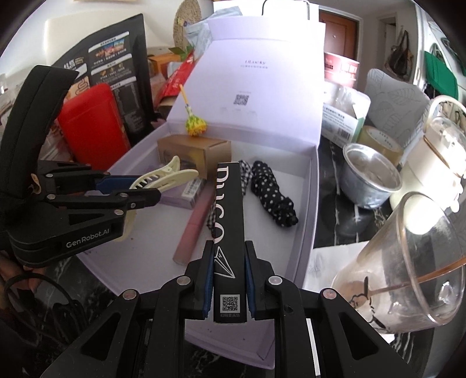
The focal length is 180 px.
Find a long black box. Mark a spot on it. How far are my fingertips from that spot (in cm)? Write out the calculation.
Where the fingertips would meet: at (230, 247), depth ≈ 12.9 cm
Long black box: at (230, 309), depth ≈ 7.9 cm
Forward = object depth - fingertip depth = 7.9 - 12.9 = -5.0 cm
Right of the fingertips ≈ 0.0 cm
Down from the fingertips ≈ 2.0 cm
Total distance = √(forward² + right² + down²) = √((-5.0)² + 0.0² + 2.0²) = 5.4 cm
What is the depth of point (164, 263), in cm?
15.9
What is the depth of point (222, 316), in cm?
7.6
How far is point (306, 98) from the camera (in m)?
0.198
